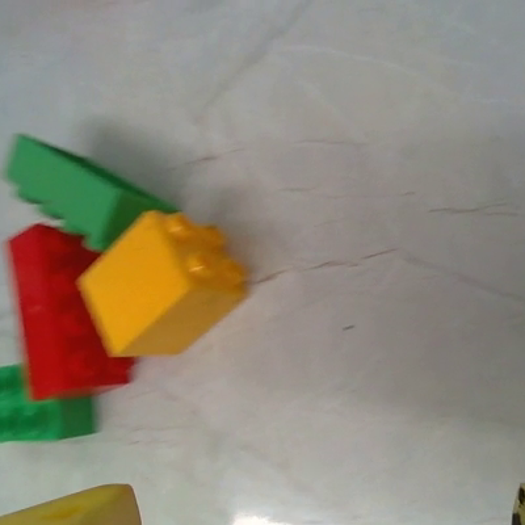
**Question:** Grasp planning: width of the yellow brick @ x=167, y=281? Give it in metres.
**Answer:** About 0.053 m, judging by the image.

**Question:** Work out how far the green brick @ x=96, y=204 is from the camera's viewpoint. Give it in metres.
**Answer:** It's 0.176 m away.

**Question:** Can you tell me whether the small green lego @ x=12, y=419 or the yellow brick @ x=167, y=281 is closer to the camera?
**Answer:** Should be the yellow brick.

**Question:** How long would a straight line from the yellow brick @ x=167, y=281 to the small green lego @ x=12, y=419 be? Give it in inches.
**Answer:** About 4.1 in, straight-line.

